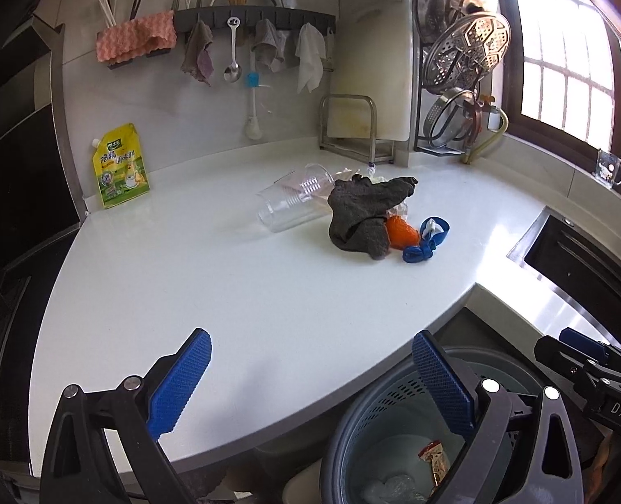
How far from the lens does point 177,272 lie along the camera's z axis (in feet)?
0.818

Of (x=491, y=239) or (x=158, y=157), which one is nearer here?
(x=491, y=239)

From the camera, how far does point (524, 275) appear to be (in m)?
0.231

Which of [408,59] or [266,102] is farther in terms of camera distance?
[266,102]

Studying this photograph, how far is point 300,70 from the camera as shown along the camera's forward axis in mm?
501

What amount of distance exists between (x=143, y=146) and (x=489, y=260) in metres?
0.691

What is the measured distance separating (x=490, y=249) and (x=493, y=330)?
116 millimetres

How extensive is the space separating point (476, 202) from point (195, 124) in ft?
2.088

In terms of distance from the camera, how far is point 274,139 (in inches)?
24.73

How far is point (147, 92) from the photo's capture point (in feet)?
1.289

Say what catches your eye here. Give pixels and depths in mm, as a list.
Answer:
- dark grey rag [361,216]: 260 mm
- white kitchen tabletop [230,298]: 217 mm
- blue strap [425,243]: 259 mm

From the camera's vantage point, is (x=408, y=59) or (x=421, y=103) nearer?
(x=408, y=59)

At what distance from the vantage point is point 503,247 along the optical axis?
0.920ft

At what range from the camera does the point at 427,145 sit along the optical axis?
0.543 metres

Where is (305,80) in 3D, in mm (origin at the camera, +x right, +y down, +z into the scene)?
(-14, -419, 513)

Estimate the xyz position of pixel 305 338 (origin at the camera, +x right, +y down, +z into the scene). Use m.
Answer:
(-0.004, 0.065, 0.183)

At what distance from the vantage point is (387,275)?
0.788ft

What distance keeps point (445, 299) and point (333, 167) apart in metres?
0.413
